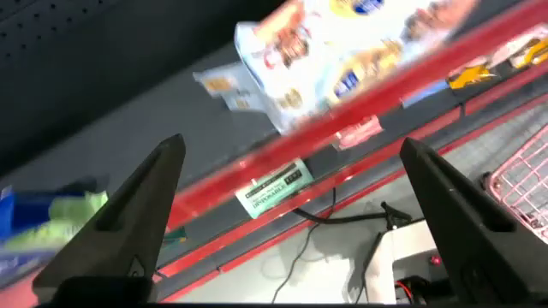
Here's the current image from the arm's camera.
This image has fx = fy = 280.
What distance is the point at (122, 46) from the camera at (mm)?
Approximately 376 millimeters.
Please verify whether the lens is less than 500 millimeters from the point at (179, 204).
Yes.
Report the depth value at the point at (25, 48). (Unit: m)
Approximately 0.392 meters.
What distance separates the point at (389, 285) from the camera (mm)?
Approximately 876 millimeters.
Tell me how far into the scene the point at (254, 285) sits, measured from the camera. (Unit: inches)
Approximately 45.3 inches.
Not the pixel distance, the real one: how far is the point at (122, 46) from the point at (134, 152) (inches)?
Approximately 6.1 inches.
